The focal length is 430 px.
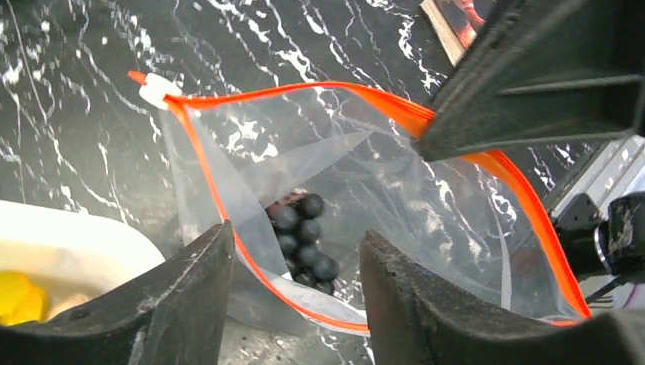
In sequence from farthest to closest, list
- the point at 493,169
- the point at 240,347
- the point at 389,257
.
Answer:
the point at 240,347 > the point at 493,169 > the point at 389,257

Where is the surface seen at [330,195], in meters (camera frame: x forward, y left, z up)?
(0.438, -0.007, -0.013)

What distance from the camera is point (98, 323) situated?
6.4 cm

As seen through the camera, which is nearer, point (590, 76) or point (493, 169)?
point (590, 76)

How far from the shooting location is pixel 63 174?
0.337 meters

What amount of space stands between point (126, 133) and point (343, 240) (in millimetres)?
224

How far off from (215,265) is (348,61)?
1.363 feet

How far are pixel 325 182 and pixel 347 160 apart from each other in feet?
0.125

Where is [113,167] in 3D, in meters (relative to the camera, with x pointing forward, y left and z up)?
(0.356, 0.177, 0.013)

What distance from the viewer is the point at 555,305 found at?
0.507 meters

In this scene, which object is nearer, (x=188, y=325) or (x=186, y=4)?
(x=188, y=325)

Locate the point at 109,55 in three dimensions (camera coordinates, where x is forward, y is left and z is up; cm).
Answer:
(38.1, 19.4, 11.6)

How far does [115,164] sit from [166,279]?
0.996 feet

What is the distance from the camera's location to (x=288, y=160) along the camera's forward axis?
427 mm

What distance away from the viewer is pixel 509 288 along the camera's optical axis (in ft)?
1.646

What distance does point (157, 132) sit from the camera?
1.246 ft

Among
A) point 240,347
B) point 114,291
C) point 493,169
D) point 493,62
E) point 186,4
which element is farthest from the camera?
point 186,4

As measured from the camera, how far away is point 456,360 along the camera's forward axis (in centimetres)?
6.0

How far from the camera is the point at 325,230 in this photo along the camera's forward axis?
0.424 meters

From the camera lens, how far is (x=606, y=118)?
0.565 ft

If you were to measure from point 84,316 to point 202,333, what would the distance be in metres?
0.043

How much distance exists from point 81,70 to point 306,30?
0.239m

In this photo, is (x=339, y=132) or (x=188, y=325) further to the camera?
(x=339, y=132)
